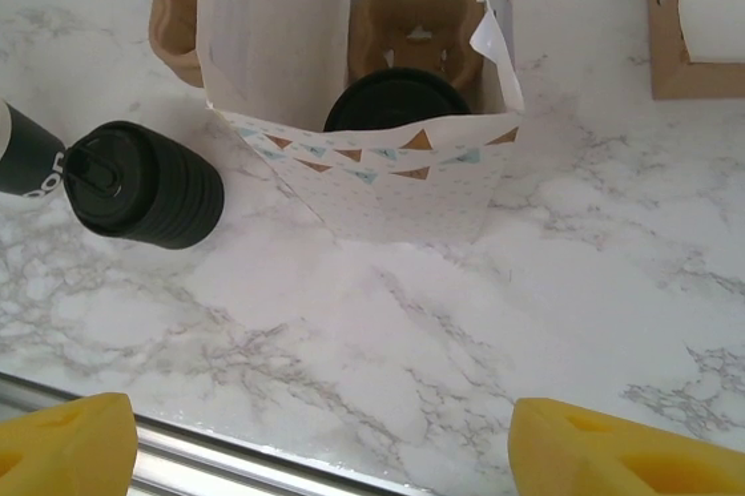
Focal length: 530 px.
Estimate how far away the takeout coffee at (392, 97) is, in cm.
29.7
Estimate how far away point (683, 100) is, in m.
0.41
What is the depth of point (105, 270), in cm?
48.6
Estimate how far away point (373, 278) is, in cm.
43.0
